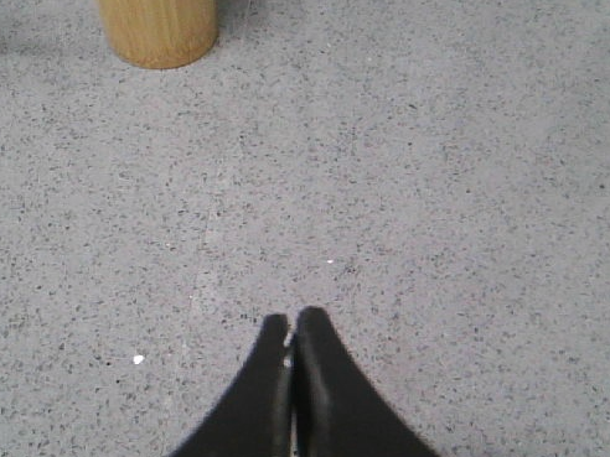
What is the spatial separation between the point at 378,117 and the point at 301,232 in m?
0.105

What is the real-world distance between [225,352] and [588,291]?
0.196 m

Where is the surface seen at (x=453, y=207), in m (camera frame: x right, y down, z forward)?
(0.088, -0.013, 0.363)

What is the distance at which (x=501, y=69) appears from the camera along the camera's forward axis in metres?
0.430

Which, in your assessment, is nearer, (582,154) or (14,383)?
(14,383)

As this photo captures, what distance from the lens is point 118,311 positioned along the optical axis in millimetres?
318

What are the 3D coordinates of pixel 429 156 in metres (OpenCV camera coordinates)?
(0.078, -0.045, 0.384)

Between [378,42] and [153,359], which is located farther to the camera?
[378,42]

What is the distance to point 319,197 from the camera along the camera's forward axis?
1.189 ft

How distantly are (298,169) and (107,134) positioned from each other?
0.403ft

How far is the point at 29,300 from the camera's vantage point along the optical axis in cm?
31.9

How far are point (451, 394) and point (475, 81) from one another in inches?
8.77

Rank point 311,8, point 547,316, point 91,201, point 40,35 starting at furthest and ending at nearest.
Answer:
point 311,8
point 40,35
point 91,201
point 547,316

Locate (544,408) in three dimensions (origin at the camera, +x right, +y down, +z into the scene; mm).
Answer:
(115, 85, 302)

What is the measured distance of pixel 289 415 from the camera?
8.8 cm

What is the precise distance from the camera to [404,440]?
76 millimetres

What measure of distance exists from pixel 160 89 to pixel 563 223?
0.874ft

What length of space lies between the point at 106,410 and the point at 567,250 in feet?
0.848

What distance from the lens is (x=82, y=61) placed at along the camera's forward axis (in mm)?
414

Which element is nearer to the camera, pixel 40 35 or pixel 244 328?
pixel 244 328

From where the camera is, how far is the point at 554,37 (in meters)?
0.451

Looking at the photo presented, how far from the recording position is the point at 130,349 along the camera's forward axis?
30.7cm

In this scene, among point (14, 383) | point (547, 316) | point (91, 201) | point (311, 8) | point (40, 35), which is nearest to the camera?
point (14, 383)
